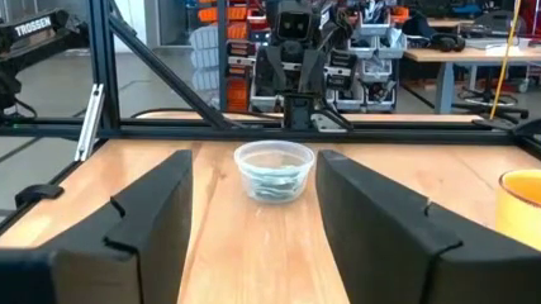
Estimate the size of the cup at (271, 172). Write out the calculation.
Physical size: about 8.3 cm
Opposite edges: (241, 172), (308, 172)
Size in pixels = 308 - 241 = 67 px
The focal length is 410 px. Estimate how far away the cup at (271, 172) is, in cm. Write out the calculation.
Depth = focal length * physical size / size in pixels = 410 * 8.3 / 67 = 50.8 cm
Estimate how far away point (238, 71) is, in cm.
267.3
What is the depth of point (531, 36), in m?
2.58
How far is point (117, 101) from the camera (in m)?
0.78
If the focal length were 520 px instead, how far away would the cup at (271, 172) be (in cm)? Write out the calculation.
Depth = focal length * physical size / size in pixels = 520 * 8.3 / 67 = 64.4 cm
